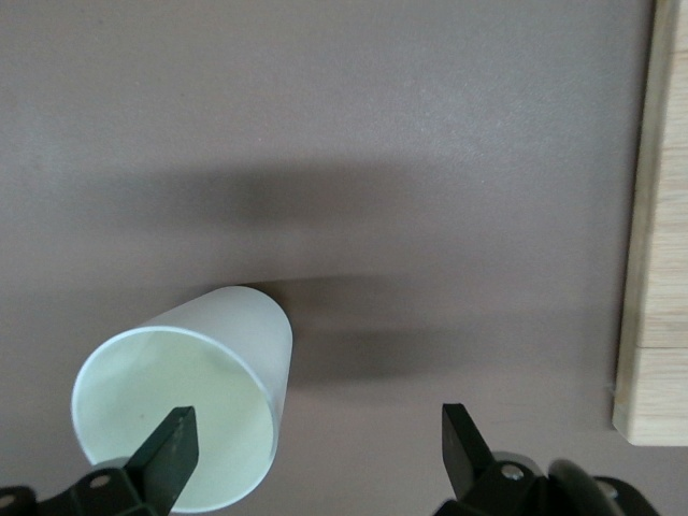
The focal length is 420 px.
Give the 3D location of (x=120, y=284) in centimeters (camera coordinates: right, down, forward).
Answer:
(-12.2, 1.3, 22.4)

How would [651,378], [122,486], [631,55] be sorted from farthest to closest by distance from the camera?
[651,378] > [631,55] > [122,486]

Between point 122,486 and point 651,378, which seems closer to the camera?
point 122,486

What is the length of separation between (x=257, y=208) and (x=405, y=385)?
0.403 ft

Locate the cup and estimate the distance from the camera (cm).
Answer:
[231,334], 15.4 cm

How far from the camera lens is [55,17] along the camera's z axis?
195 millimetres

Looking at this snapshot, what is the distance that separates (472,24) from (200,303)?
0.173 m

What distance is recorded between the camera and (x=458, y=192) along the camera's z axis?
20.1cm

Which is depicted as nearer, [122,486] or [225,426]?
[122,486]

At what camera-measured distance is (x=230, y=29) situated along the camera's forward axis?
191mm

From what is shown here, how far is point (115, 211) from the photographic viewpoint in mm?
215

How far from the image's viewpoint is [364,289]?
0.215 meters

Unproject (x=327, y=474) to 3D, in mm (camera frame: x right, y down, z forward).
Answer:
(-11, 126, 242)

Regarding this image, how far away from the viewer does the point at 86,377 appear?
0.150 meters

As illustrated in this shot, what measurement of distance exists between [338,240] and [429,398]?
0.329 ft

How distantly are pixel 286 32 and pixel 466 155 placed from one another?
100 mm

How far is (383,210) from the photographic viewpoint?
0.205 meters

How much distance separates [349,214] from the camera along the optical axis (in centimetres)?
20.7
